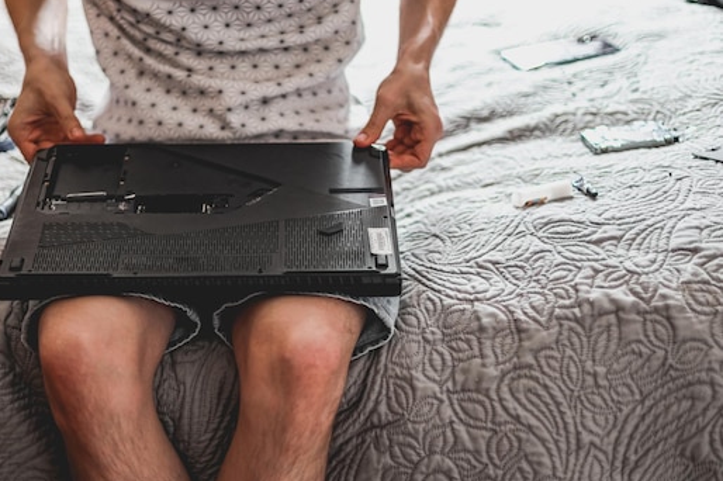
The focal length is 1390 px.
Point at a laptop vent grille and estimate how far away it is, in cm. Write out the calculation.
Position in the image: (155, 248)
Opposite edges: (37, 251), (276, 248)
Apparent span = √((276 − 37)² + (251 − 248)²) = 239 px
True span ≈ 22.7 cm
Distance = focal length × true span / apparent span = 1390 × 22.7 / 239 = 132.0 cm
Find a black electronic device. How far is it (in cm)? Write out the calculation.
Position in the image: (203, 220)
Opposite edges: (11, 228), (391, 214)
Apparent span = √((391 − 11)² + (228 − 214)²) = 380 px
True span ≈ 36.8 cm
Distance = focal length × true span / apparent span = 1390 × 36.8 / 380 = 134.6 cm
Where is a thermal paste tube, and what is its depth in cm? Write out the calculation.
Position in the image: (542, 193)
Opposite edges: (512, 199), (571, 187)
Apparent span = √((571 − 512)² + (199 − 187)²) = 60 px
True span ≈ 6.5 cm
Distance = focal length × true span / apparent span = 1390 × 6.5 / 60 = 150.6 cm
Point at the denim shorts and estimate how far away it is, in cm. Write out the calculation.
Position in the image: (228, 315)
Opposite edges: (23, 321), (394, 318)
Apparent span = √((394 − 23)² + (321 − 318)²) = 371 px
True span ≈ 36.3 cm
Distance = focal length × true span / apparent span = 1390 × 36.3 / 371 = 136.0 cm
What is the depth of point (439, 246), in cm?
147.2
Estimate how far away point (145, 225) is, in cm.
135.2
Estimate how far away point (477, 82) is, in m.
1.794
